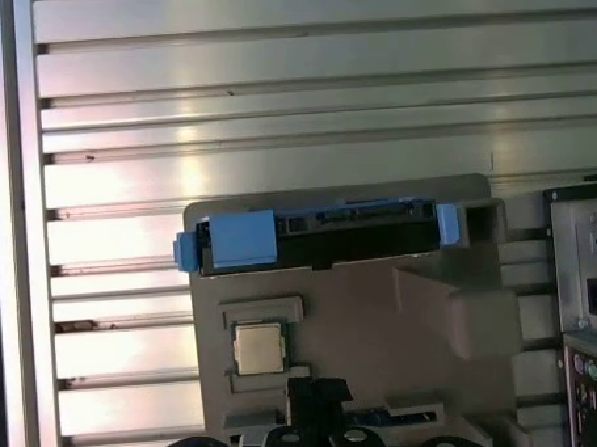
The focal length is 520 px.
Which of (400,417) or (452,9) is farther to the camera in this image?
(452,9)

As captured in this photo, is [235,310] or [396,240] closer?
[396,240]

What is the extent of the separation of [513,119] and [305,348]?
22.4cm

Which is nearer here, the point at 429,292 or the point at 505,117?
the point at 429,292

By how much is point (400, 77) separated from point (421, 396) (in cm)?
22.7

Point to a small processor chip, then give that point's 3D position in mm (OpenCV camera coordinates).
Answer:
[259, 345], at (-26, 81, 350)

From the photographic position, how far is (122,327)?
1.208ft

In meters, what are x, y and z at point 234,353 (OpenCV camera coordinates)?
(-0.043, 0.087, 0.350)

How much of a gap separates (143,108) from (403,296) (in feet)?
0.745

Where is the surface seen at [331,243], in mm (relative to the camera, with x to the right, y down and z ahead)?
(13, 8, 217)

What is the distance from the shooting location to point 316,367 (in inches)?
14.36

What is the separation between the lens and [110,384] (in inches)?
14.43

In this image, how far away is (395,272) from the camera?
0.368 meters

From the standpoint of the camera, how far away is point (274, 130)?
0.371 metres

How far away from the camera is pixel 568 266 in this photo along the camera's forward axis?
37.0cm

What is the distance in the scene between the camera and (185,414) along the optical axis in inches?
14.47

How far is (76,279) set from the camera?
36.4 centimetres

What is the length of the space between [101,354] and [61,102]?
183mm
